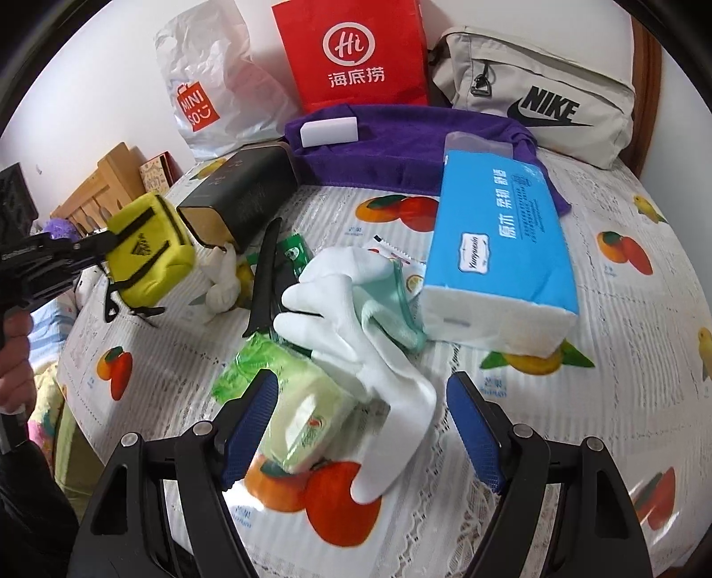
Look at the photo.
1. So how far is the dark tin box seen at 245,200 from the surface at 442,414, in mm? Just the number.
241
2. Give the range difference of the silver shopping bag seen at 209,98 relative to the white glove seen at 356,334. Give it in mm. Just the number.
173
3. What's the depth of the green wet-wipe pack seen at 298,409 in this frame, in mm? Just the number.
130
4. In terms of distance to the camera, which is greater: the dark tin box seen at 245,200 or the blue tissue pack seen at 499,249?
dark tin box
5. Judging by depth only, is the surface at 542,367 nearer to the viewer than the purple towel seen at 401,147?
Yes.
6. For this image, determine the depth of the black strip seen at 265,276. Give it in mm. Just the number.
209
